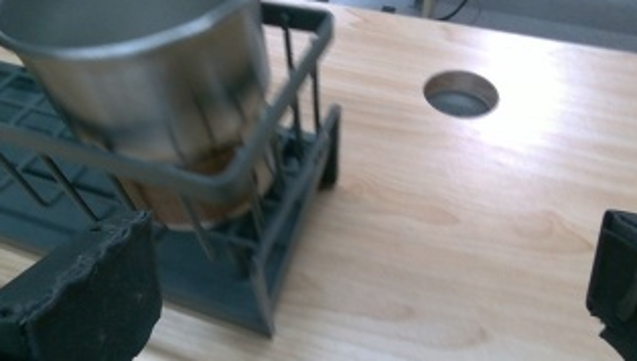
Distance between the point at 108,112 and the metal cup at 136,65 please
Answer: 1.9 cm
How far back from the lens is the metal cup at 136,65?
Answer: 10.9 cm
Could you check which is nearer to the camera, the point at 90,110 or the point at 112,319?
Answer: The point at 112,319
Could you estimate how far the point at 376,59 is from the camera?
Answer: 32.2 cm
